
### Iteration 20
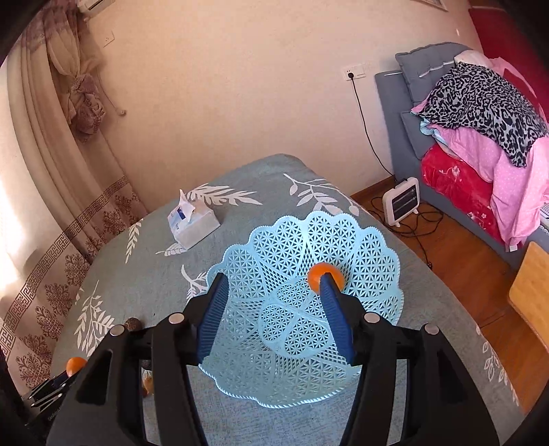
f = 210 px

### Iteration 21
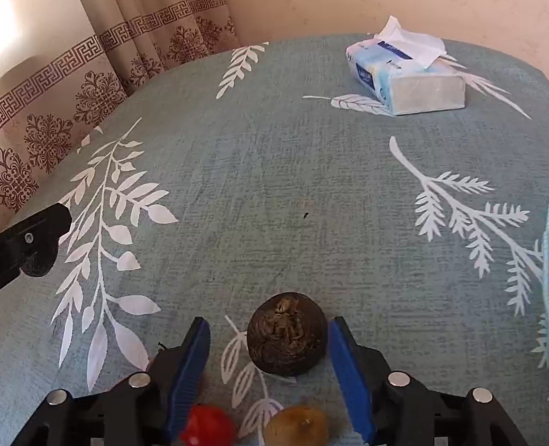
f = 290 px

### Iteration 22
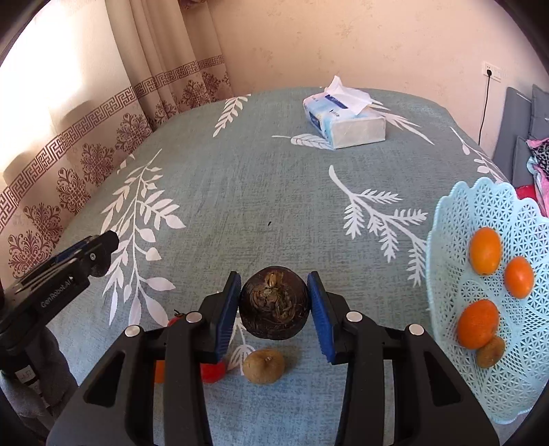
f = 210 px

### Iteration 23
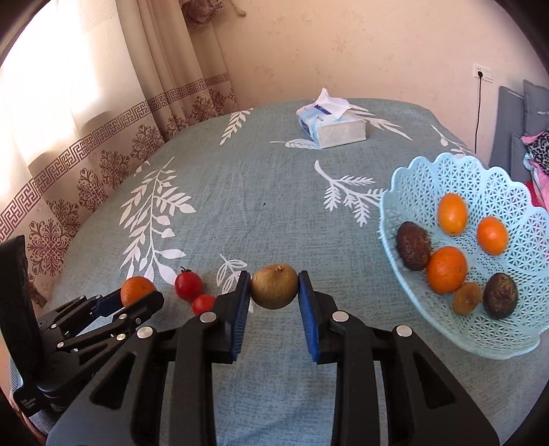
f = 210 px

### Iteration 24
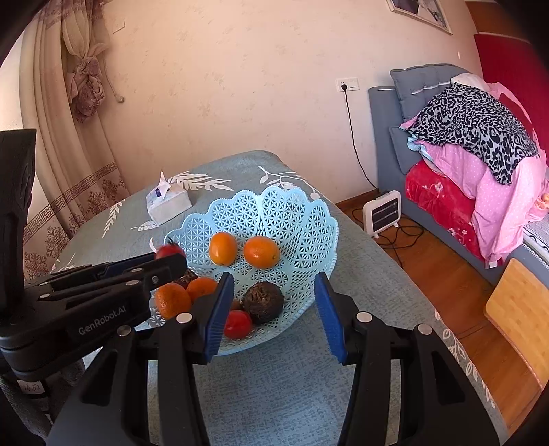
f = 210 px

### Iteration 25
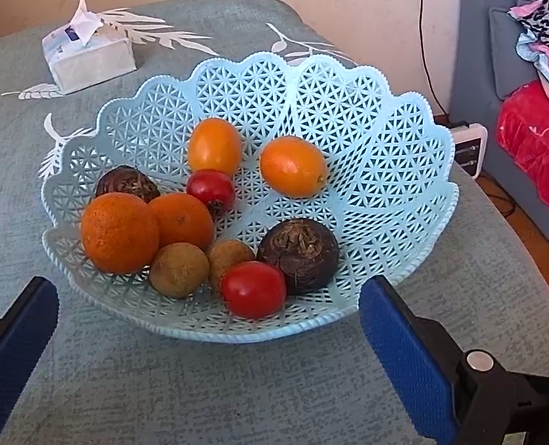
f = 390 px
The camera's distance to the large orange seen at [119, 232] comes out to 6.2 in.
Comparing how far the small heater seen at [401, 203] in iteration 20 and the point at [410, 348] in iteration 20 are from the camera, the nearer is the point at [410, 348] in iteration 20.
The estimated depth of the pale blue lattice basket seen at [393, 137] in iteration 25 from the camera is 8.8 in.
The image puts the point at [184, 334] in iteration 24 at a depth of 2.7 in.
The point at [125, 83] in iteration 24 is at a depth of 30.9 in.
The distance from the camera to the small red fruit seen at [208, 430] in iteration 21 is 3.9 in.
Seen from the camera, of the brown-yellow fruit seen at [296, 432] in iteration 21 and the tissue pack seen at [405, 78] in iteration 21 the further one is the tissue pack.
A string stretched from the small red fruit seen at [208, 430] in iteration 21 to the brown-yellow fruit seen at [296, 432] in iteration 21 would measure 1.5 in.
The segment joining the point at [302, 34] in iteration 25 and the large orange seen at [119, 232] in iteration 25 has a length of 15.3 in.
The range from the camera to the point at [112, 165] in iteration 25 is 9.1 in.
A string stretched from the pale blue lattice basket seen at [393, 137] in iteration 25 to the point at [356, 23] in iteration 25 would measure 47.3 in.
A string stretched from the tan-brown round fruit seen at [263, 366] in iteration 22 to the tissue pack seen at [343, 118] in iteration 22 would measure 11.1 in.
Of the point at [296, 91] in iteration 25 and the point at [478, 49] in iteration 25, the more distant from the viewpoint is the point at [478, 49] in iteration 25.
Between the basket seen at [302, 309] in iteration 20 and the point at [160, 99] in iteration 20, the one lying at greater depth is the point at [160, 99] in iteration 20.
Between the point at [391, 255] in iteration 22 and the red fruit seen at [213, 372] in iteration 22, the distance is 6.7 in.
